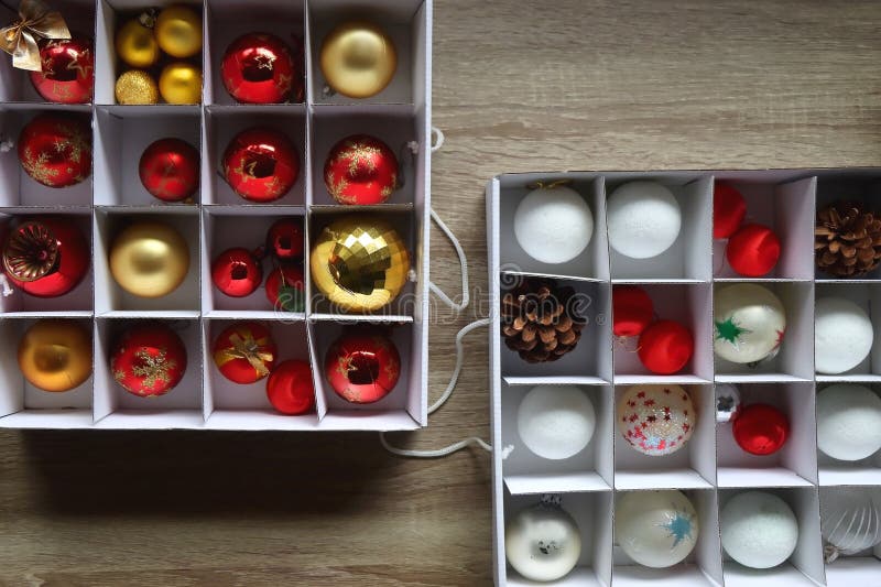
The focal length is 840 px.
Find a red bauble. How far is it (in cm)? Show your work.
Pixel: (261, 164)
Opposite edges: (224, 155), (298, 174)
Apparent size = sqrt((298 - 224)^2 + (174 - 155)^2) = 76 px
True size: about 5.8 cm
Distance from the camera = focal length * true size / apparent size = 840 * 5.8 / 76 = 64.1 cm
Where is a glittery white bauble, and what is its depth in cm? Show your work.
Pixel: (655, 526)
Opposite edges: (615, 514), (696, 539)
Apparent size = sqrt((696 - 615)^2 + (539 - 514)^2) = 85 px
True size: about 6.8 cm
Distance from the camera = focal length * true size / apparent size = 840 * 6.8 / 85 = 67.2 cm
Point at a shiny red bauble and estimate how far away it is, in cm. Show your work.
Pixel: (149, 360)
Opposite edges: (113, 374), (183, 345)
Apparent size = sqrt((183 - 113)^2 + (374 - 345)^2) = 76 px
True size: about 5.8 cm
Distance from the camera = focal length * true size / apparent size = 840 * 5.8 / 76 = 64.1 cm
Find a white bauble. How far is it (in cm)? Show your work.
Pixel: (556, 421)
Opposite edges: (517, 421), (596, 420)
Apparent size = sqrt((596 - 517)^2 + (421 - 420)^2) = 79 px
True size: about 6.2 cm
Distance from the camera = focal length * true size / apparent size = 840 * 6.2 / 79 = 65.9 cm
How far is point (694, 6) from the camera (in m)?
0.709
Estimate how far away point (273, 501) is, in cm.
70.7
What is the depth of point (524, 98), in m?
0.705
